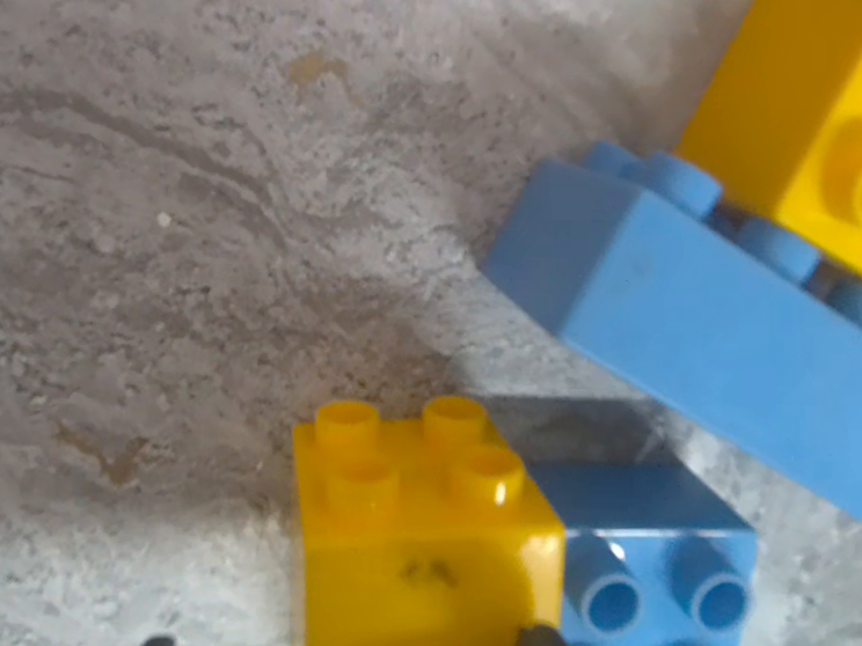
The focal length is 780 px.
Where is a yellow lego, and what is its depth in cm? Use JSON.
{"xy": [425, 516], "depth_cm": 9.6}
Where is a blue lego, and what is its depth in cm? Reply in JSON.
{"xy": [673, 290], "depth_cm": 9.1}
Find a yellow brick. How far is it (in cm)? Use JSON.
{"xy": [859, 73], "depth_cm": 9.1}
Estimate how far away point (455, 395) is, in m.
0.12
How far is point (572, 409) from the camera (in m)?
0.13
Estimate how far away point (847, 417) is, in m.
0.10
